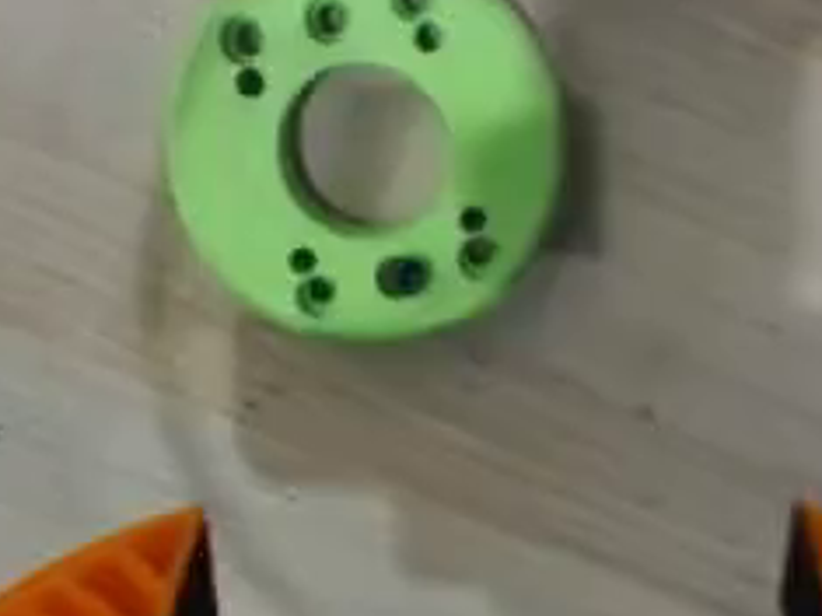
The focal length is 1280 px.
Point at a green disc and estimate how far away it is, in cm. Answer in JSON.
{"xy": [351, 5], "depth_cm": 27.1}
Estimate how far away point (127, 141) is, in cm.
30.0
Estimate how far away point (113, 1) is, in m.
0.289
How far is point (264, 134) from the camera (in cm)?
27.9
